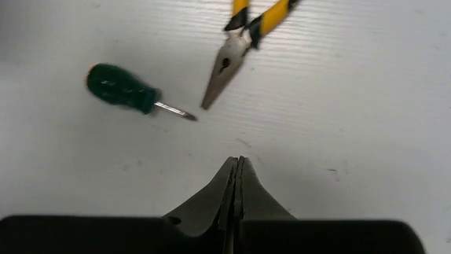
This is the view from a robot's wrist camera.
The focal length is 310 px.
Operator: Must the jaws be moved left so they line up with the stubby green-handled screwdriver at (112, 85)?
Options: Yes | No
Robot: Yes
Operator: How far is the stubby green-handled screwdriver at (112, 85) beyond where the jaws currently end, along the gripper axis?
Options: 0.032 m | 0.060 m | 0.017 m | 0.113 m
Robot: 0.113 m
